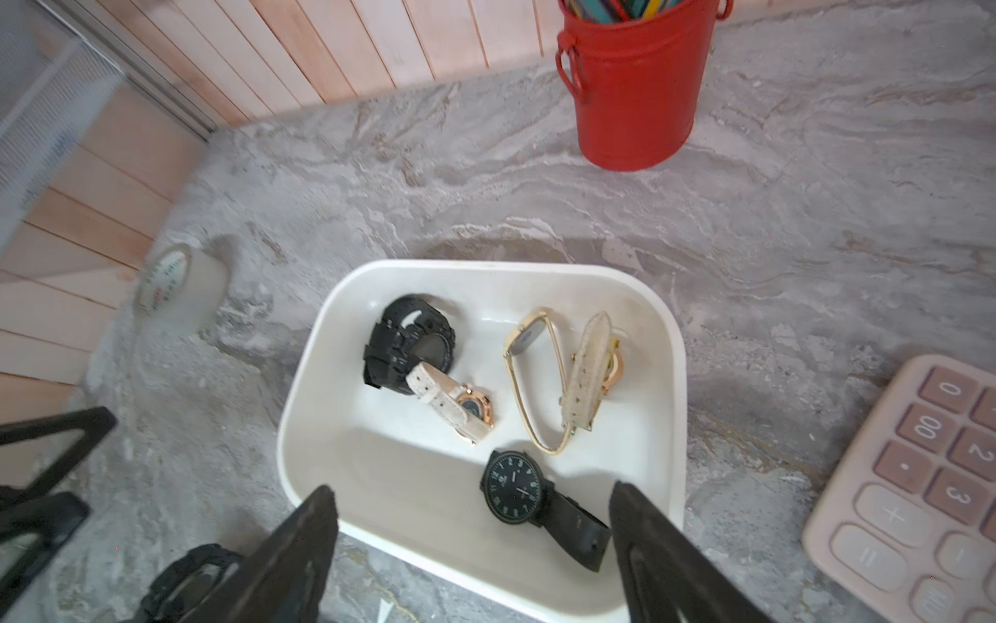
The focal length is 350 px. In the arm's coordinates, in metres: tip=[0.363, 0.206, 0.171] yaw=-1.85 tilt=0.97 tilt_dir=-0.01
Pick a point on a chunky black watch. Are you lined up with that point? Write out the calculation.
Chunky black watch: pixel (523, 498)
Where the gripper would land, going straight down: (561, 499)
Gap right in the image ~ -0.026 m
Gap up in the image ~ 0.001 m
Image right, in the arm's axes = (cos(yaw), sin(yaw)) = (cos(-1.85), sin(-1.85)) = (-0.276, -0.961)
Image up, in the arm's axes = (-sin(yaw), cos(yaw)) = (0.961, -0.276)
Move = gap right * image right + gap up * image up = -0.026 * (-0.276, -0.961) + 0.001 * (0.961, -0.276) = (0.008, 0.025) m
Goal = tip + move = (0.363, 0.206) + (0.008, 0.025) = (0.371, 0.231) m
Length of the move = sqrt(0.008**2 + 0.025**2) = 0.026 m
Lined up (within 0.02 m)? 0.026 >= 0.02, so no
